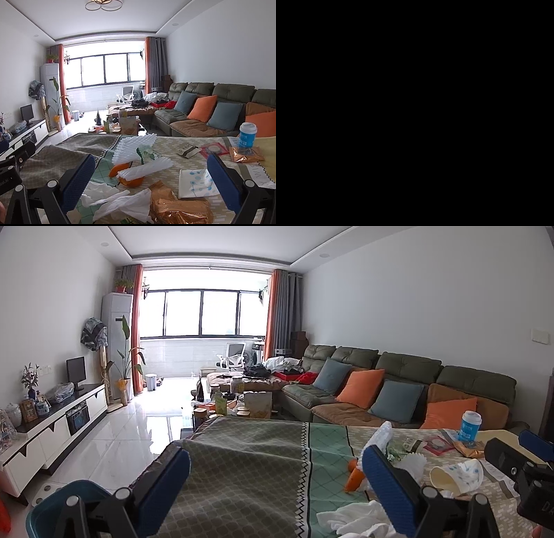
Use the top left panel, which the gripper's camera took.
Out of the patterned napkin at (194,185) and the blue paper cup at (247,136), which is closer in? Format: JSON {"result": "patterned napkin"}
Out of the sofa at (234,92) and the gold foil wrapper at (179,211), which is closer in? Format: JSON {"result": "gold foil wrapper"}
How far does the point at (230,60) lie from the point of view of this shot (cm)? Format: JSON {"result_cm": 157.9}
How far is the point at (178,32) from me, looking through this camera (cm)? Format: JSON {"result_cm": 295.7}
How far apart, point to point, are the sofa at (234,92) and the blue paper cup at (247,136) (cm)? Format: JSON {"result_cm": 144.6}
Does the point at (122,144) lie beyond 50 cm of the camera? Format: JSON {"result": false}
